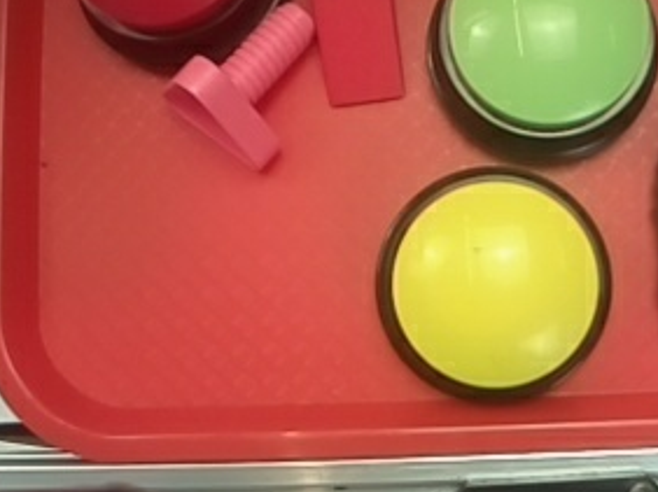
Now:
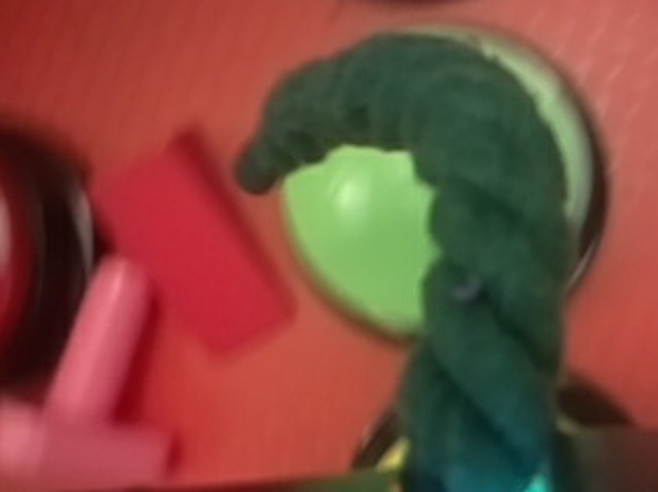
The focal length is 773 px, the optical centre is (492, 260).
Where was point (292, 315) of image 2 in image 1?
[401, 98]
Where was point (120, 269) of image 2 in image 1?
[297, 14]
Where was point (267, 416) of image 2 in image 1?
[354, 156]
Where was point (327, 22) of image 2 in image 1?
out of view
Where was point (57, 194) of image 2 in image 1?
out of view
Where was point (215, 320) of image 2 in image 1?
[347, 76]
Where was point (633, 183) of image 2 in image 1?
out of view
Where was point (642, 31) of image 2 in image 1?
out of view
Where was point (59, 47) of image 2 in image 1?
out of view
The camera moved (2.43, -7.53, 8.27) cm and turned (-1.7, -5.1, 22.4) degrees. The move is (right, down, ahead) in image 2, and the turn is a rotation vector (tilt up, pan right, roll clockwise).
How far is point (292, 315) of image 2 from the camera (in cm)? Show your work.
In image 1: (401, 98)
Lens distortion: small
Without the rotation = (401, 98) rotated by (1.7, 5.1, -22.4) degrees = (409, 110)
Parallax in y = 110 - 315 = -205 px
Pixels from centre = 110 - 260 = -150 px
Depth = (focal length * move down - pixels from centre * move ahead) / parallax = (773 * (-7.53) - (-150) * 8.27) / (-205) = (-5820.69 - (-1240.5)) / (-205) = -4580.19 / (-205) = 22.3 cm
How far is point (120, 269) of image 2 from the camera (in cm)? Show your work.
In image 1: (297, 14)
Lens distortion: small
Without the rotation = (297, 14) rotated by (1.7, 5.1, -22.4) degrees = (284, 74)
Parallax in y = 74 - 269 = -195 px
Pixels from centre = 74 - 260 = -186 px
Depth = (focal length * move down - pixels from centre * move ahead) / parallax = (773 * (-7.53) - (-186) * 8.27) / (-195) = (-5820.69 - (-1538.22)) / (-195) = -4282.47 / (-195) = 22.0 cm
